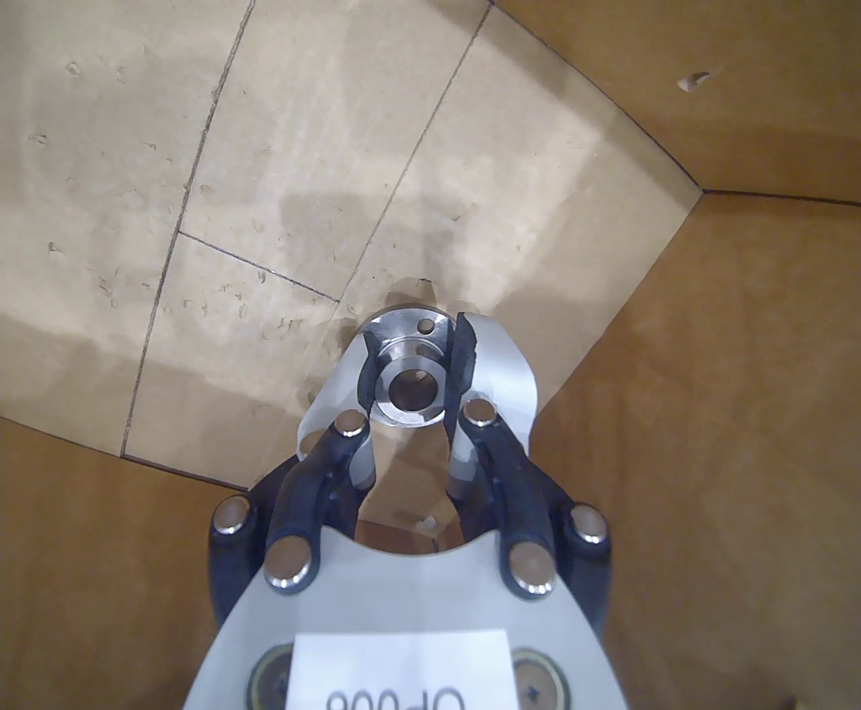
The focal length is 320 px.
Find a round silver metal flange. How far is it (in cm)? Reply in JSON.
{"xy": [411, 336], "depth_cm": 12.7}
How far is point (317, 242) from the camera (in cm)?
11.7
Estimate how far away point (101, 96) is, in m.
0.090
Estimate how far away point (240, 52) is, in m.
0.091
